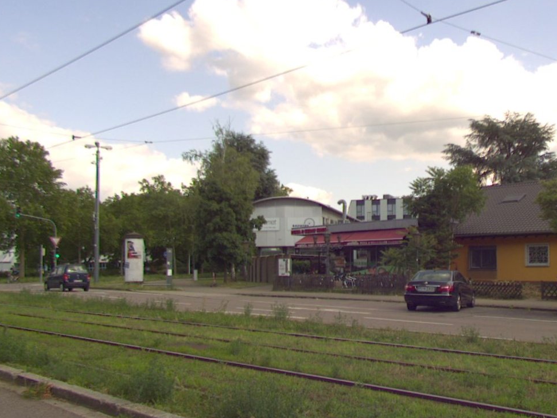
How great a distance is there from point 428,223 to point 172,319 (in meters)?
19.1

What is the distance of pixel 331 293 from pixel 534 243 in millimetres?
12092

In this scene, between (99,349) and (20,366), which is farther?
(99,349)

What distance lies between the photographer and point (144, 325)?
50.3 feet

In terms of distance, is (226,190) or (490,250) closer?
(490,250)

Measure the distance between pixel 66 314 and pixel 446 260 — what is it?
1948 centimetres

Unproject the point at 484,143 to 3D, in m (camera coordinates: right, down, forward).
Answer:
(21.89, -6.88, 59.03)

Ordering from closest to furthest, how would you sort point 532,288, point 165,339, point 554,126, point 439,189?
point 165,339, point 532,288, point 439,189, point 554,126

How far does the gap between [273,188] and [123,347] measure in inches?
2584

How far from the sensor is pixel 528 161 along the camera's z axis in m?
54.9

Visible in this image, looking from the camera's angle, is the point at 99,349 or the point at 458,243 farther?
the point at 458,243

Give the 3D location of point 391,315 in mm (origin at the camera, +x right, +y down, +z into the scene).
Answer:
(3625, 3321, 17972)

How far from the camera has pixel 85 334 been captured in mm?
13421

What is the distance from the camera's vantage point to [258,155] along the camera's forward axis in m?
75.1

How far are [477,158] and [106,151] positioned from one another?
1447 inches

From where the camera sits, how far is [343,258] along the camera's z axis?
38.5m

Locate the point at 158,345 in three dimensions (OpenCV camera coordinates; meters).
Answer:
(-2.16, 2.44, 10.79)

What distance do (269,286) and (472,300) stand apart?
2287 cm

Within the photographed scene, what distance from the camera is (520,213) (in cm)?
3381

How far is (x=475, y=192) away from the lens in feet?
107

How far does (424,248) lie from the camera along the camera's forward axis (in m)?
29.3

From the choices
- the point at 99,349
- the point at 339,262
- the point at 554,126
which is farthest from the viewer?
the point at 554,126

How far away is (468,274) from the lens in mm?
34118
